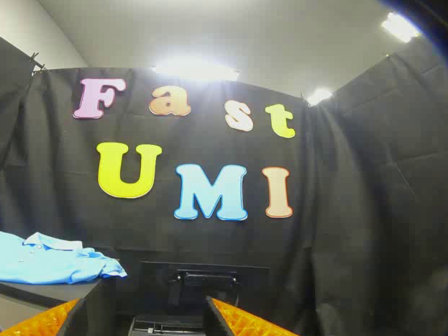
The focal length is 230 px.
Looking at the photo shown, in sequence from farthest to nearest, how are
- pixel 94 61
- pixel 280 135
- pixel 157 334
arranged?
pixel 94 61
pixel 280 135
pixel 157 334

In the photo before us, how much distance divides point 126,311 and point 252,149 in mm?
1135

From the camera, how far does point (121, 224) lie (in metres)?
0.94

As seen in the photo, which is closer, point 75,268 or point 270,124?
point 75,268

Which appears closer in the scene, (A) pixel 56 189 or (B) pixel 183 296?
(B) pixel 183 296

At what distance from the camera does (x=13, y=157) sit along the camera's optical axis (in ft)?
2.46

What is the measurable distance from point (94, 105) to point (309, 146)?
125.5cm

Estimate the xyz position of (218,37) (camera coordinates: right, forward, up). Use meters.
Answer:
(0.093, 2.258, 1.730)

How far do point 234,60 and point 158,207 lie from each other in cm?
247.8

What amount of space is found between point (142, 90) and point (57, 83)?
0.50 meters

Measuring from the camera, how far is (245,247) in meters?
1.07

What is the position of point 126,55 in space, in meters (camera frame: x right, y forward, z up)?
(-1.097, 2.531, 1.765)

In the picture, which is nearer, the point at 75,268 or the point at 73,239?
the point at 75,268

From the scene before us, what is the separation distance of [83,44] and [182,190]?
264.0 centimetres

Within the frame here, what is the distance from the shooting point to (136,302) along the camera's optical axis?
821 millimetres

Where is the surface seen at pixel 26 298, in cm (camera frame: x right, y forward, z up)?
(-26.7, 18.5, -21.0)

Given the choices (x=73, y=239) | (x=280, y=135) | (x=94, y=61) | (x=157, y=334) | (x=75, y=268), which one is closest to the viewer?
(x=75, y=268)

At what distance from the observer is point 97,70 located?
1.11m

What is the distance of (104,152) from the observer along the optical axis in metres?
1.01

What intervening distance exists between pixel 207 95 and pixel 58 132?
0.86 meters

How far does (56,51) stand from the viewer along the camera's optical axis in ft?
5.08

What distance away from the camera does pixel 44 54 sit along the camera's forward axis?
126.5cm

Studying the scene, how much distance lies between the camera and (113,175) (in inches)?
39.30
